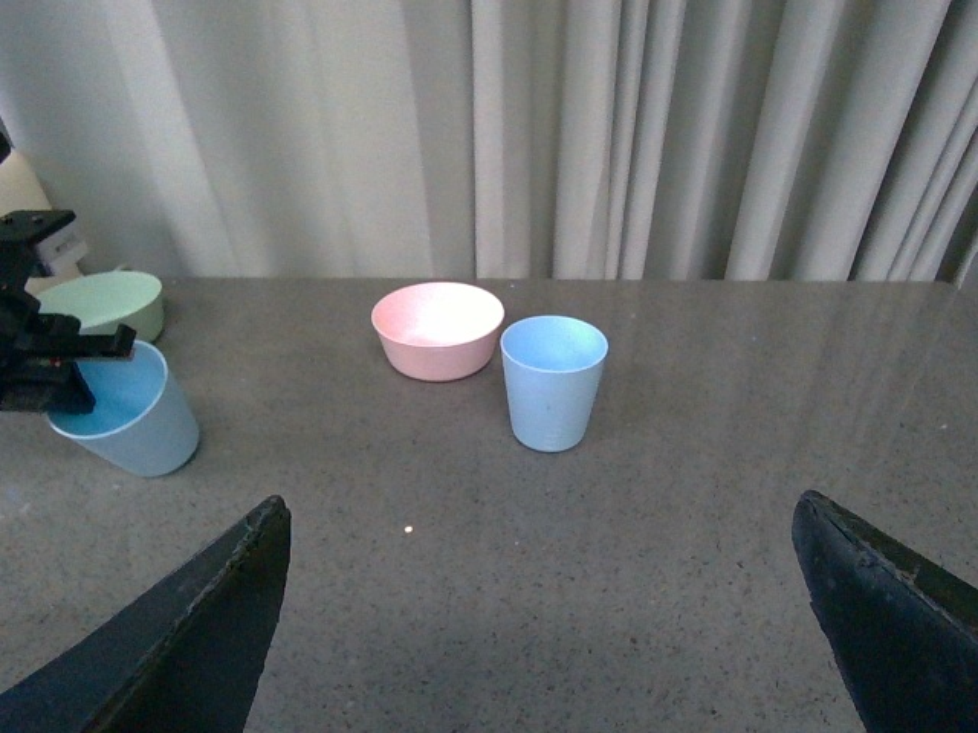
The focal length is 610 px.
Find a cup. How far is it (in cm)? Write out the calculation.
Location: (555, 355)
Edge pixels: (554, 315), (554, 451)
Apparent span = 451 − 315 = 136 px
Actual span ≈ 10.7 cm
Distance from the camera = focal length × actual span ÷ apparent span = 610 × 10.7 ÷ 136 = 48.0 cm
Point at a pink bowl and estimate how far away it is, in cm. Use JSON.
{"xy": [436, 327], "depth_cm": 61.9}
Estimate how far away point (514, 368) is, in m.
0.44
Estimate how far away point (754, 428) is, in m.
0.49
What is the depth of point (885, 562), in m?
0.08
